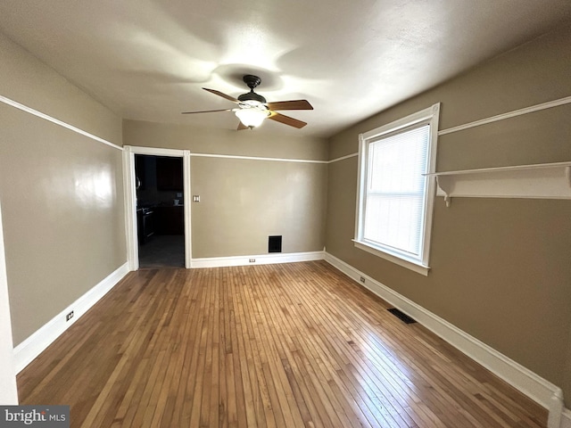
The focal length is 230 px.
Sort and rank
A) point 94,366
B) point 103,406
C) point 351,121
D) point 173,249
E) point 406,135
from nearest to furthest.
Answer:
point 103,406 < point 94,366 < point 406,135 < point 351,121 < point 173,249

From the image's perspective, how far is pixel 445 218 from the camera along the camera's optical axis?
233 centimetres

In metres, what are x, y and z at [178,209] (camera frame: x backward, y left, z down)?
(-7.14, 3.28, -0.12)

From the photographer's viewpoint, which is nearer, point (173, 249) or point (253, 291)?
point (253, 291)

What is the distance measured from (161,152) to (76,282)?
228cm

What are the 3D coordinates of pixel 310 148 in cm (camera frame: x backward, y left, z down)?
(-470, -50, -133)

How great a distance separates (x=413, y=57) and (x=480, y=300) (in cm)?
215

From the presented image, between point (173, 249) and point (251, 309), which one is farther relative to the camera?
point (173, 249)

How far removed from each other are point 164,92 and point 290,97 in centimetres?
147

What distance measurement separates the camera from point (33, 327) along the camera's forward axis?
1.96 m

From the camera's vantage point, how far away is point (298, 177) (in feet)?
15.5

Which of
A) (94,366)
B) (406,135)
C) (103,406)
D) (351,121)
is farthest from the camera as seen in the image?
(351,121)

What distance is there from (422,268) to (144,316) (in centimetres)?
313

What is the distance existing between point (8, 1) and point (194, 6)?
44.5 inches

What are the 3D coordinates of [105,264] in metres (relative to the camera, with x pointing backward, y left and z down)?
(-3.18, 2.46, 0.69)

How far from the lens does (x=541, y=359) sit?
162 centimetres

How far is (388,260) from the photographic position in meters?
3.08

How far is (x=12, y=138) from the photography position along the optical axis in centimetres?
179

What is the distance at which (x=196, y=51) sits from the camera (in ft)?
6.22

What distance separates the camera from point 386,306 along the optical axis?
2963mm

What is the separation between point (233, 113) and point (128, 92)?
1269 mm

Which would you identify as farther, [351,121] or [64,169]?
[351,121]

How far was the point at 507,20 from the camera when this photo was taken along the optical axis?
1.49 metres
